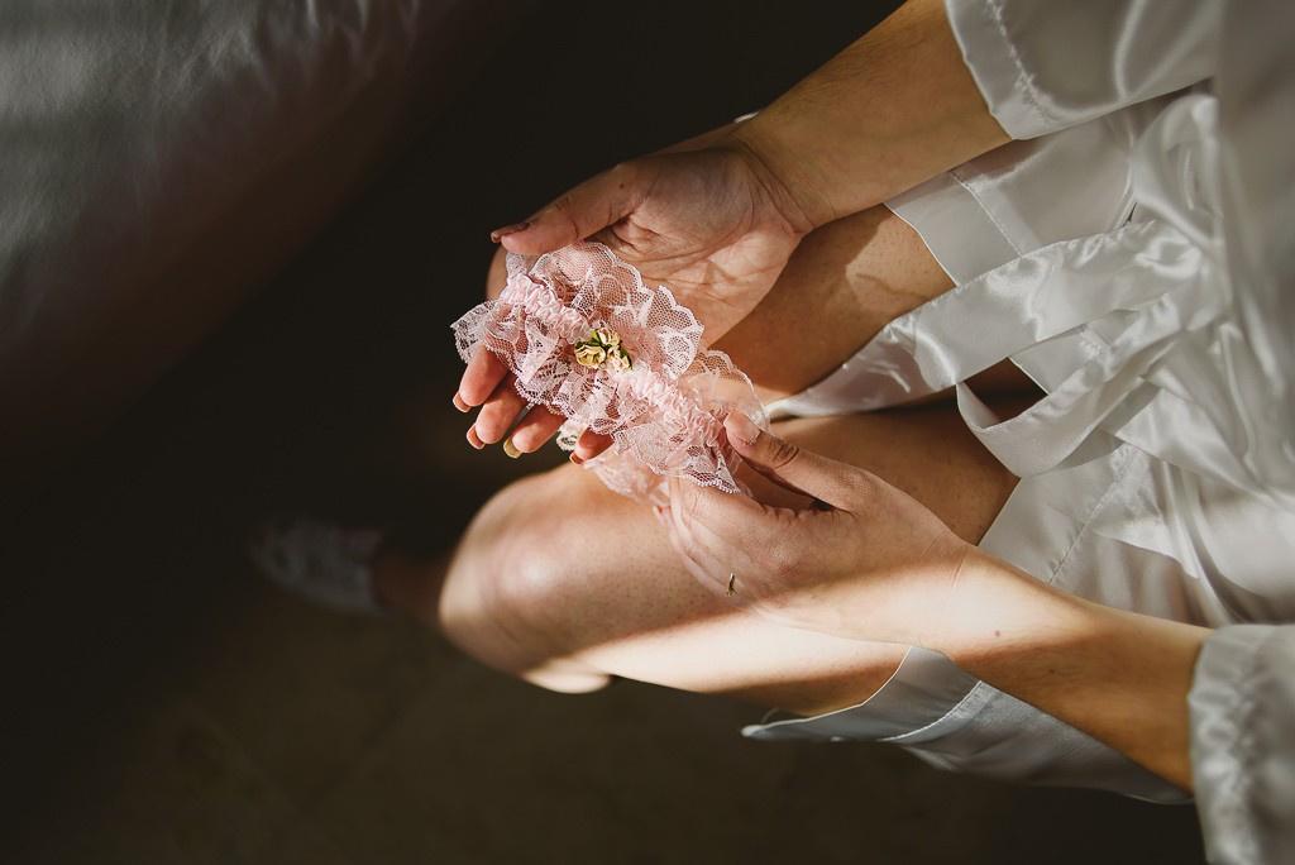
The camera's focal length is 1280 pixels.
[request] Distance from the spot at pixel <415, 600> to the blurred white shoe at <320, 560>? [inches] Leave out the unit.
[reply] 4.9
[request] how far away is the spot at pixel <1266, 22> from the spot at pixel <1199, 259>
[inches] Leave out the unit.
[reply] 8.4
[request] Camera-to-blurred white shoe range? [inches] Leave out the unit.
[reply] 56.2
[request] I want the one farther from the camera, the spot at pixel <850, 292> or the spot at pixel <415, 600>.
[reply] spot at pixel <415, 600>
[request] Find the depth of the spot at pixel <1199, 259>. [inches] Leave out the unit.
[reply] 37.1
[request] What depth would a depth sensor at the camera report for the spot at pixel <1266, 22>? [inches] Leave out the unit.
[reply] 30.3
